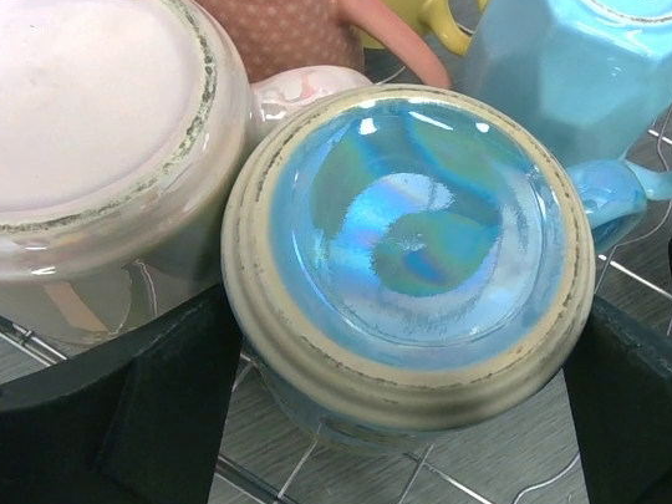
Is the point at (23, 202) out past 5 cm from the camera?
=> Yes
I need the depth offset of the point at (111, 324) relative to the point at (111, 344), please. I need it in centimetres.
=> 3.7 cm
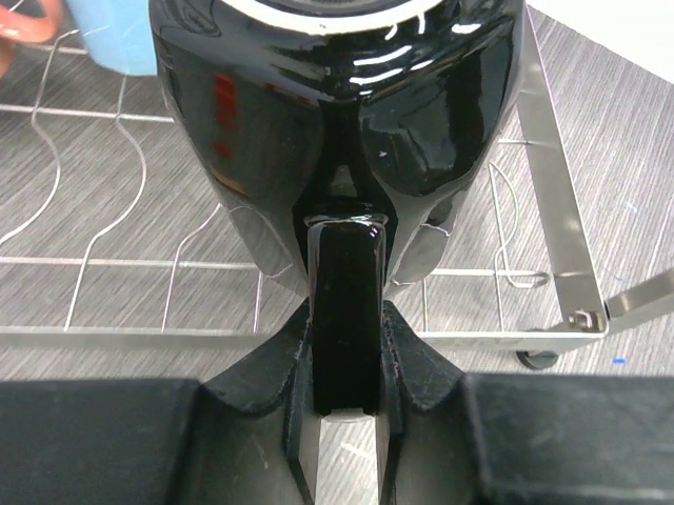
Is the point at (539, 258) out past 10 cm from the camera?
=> Yes
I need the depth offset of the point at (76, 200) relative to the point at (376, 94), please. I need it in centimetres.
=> 19.8 cm
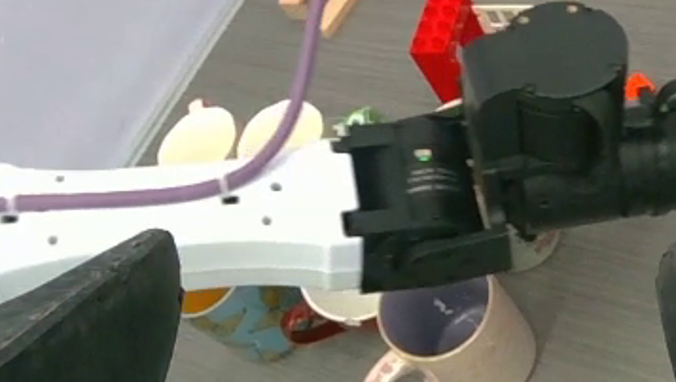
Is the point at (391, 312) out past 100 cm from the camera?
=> No
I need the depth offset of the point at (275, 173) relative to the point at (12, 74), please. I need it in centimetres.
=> -52.9 cm
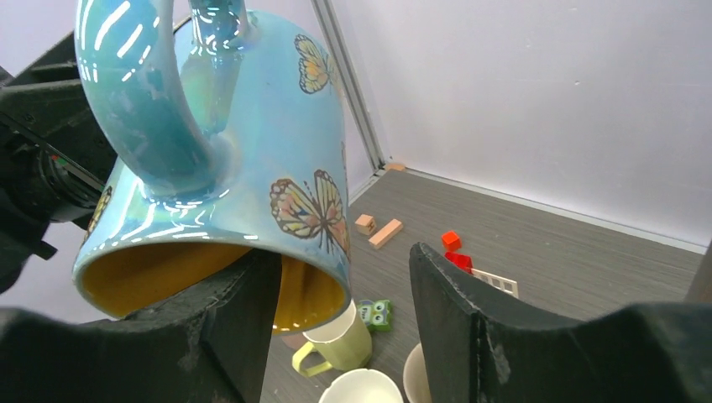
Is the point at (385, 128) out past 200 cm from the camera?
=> No
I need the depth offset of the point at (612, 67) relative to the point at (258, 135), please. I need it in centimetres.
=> 37.0 cm
